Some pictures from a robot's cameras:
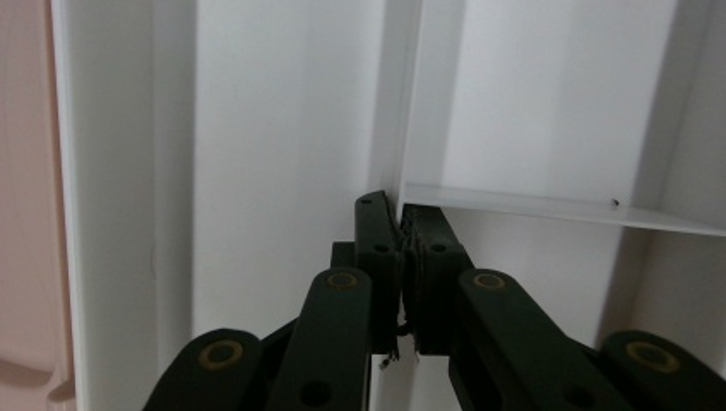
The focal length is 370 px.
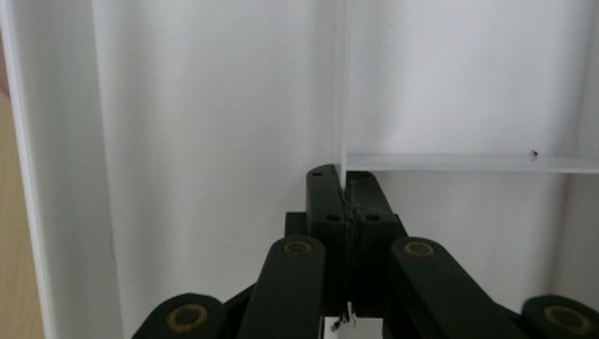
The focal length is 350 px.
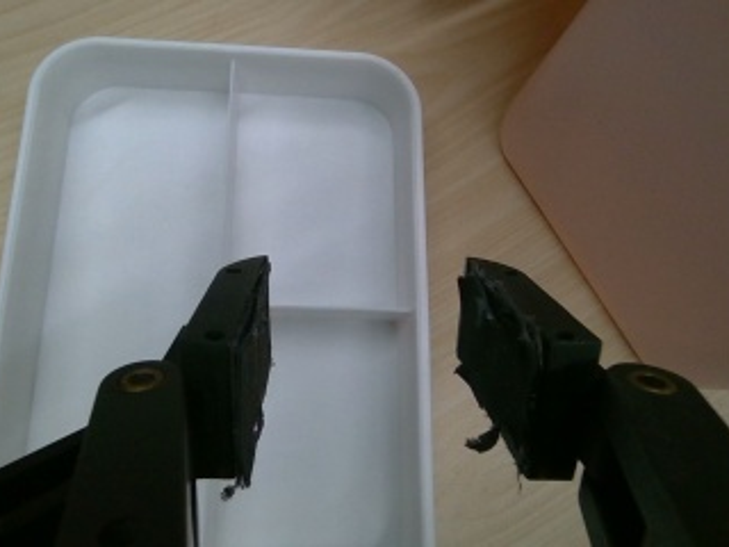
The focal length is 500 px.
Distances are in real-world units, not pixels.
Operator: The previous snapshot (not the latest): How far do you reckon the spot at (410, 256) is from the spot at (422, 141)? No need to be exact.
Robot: 11 centimeters
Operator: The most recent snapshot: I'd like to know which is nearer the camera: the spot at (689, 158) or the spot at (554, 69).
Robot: the spot at (689, 158)
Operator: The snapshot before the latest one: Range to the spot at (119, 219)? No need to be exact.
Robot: 18 centimeters
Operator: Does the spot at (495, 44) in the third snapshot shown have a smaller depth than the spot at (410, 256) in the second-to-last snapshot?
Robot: nope
